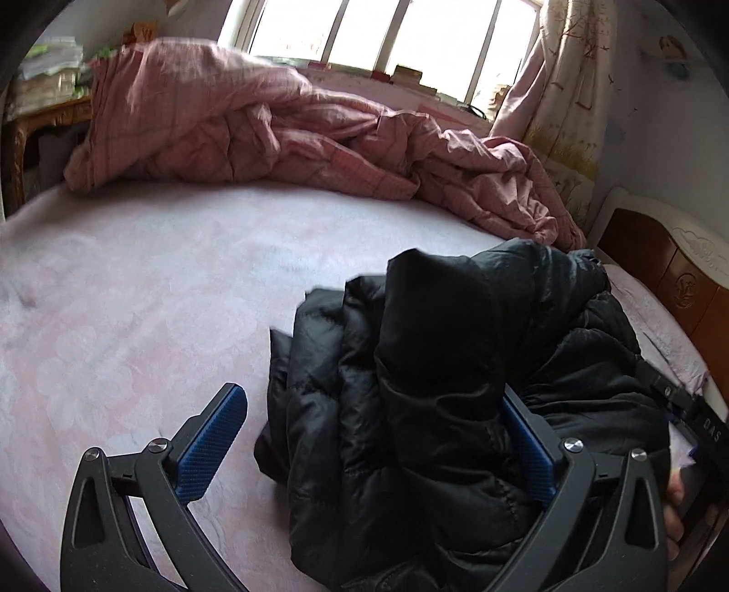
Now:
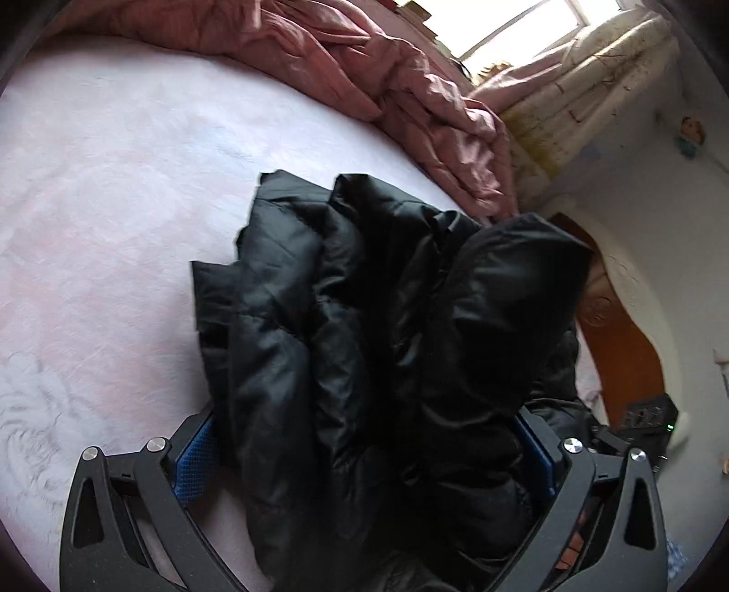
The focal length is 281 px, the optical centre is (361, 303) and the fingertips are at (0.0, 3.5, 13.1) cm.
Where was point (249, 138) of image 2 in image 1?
[304, 252]
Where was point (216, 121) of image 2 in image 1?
[272, 245]
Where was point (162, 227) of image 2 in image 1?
[248, 339]
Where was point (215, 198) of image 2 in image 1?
[286, 310]
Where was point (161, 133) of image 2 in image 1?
[230, 265]
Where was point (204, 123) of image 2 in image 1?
[262, 249]
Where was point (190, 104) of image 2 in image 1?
[245, 235]
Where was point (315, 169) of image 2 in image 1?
[368, 262]
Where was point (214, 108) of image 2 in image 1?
[267, 233]
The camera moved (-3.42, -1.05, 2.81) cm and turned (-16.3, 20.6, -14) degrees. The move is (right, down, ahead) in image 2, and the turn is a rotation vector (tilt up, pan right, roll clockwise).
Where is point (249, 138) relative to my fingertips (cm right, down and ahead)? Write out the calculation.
In image 1: (304, 252)
Lens distortion: too large to triangulate
Estimated depth ≈ 20.1 cm
Right of the camera ≈ -9.8 cm
Down from the camera ≈ -14.5 cm
From the fingertips = (right, down, depth) − fingertips = (-9.8, -14.5, 20.1) − (0.0, 3.5, 13.1) = (-9.8, -18.0, 7.0) cm
Would the fingertips close on that exact spot? no
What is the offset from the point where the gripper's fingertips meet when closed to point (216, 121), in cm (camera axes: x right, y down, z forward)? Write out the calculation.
In image 1: (272, 245)
Lens distortion: too large to triangulate
Estimated depth ≈ 18.1 cm
Right of the camera ≈ -12.6 cm
Down from the camera ≈ -15.8 cm
From the fingertips = (right, down, depth) − fingertips = (-12.6, -15.8, 18.1) − (0.0, 3.5, 13.1) = (-12.6, -19.3, 5.0) cm
Would the fingertips close on that exact spot? no
